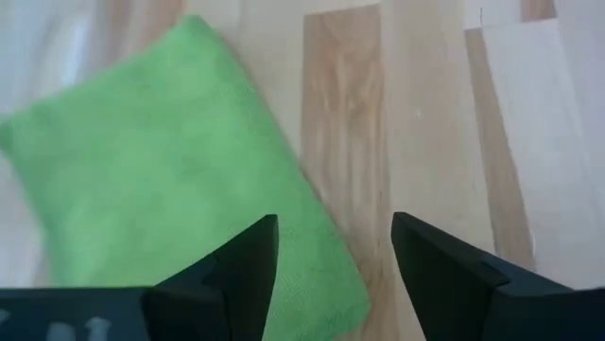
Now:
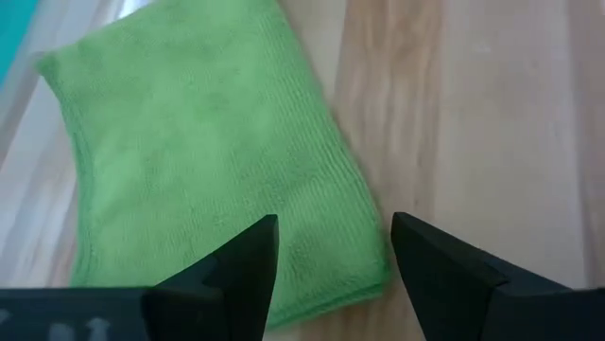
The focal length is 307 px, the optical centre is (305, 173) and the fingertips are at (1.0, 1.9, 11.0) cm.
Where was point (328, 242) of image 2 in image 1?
[315, 288]
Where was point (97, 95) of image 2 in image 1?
[61, 161]
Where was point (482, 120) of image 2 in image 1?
[421, 175]
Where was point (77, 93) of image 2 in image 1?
[38, 159]
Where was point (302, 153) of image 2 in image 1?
[282, 212]
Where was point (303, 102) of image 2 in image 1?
[279, 165]
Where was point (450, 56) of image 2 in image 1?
[392, 118]
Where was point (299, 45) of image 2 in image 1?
[265, 110]
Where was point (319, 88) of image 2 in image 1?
[290, 151]
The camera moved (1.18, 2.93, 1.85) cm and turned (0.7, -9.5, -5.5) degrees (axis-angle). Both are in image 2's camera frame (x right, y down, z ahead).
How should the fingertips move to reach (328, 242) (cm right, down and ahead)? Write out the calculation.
In image 1: (315, 288)
Lens distortion: small
Corrected for the turn = (315, 288) rotated by (-0.7, 9.5, 5.5) degrees = (355, 297)
Shift in y = 297 - 242 = 55 px
Pixels from centre = 297 - 173 = 124 px
Depth = (focal length × move down - pixels from centre × move ahead) / shift = (307 × 2.93 - 124 × 1.85) / 55 = (899.51 - 229.4) / 55 = 670.11 / 55 = 12.2 cm
Right of the camera = (x - centre x) × depth / focal length = (328 - 305) × 12.2 / 307 = 0.9 cm
Down from the camera = (y - centre y) × depth / focal length = (242 - 173) × 12.2 / 307 = 2.7 cm
From the fingertips = (right, down, depth) - fingertips = (0.9, 2.7, 12.2) - (1.0, 1.9, 11.0) = (-0.1, 0.8, 1.2) cm
If I closed now, would that point be between the fingertips? maybe
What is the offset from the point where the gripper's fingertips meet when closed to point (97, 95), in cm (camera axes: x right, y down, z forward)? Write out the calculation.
In image 1: (61, 161)
Lens distortion: small
Corrected for the turn = (61, 161) rotated by (-0.7, 9.5, 5.5) degrees = (137, 147)
Shift in y = 147 - 95 = 52 px
Pixels from centre = 147 - 173 = -26 px
Depth = (focal length × move down - pixels from centre × move ahead) / shift = (307 × 2.93 - (-26) × 1.85) / 52 = (899.51 - (-48.1)) / 52 = 947.61 / 52 = 18.2 cm
Right of the camera ≈ -12.5 cm
Down from the camera ≈ -4.7 cm
From the fingertips = (right, down, depth) - fingertips = (-12.5, -4.7, 18.2) - (1.0, 1.9, 11.0) = (-13.5, -6.6, 7.2) cm
If I closed now, would that point be between the fingertips? no
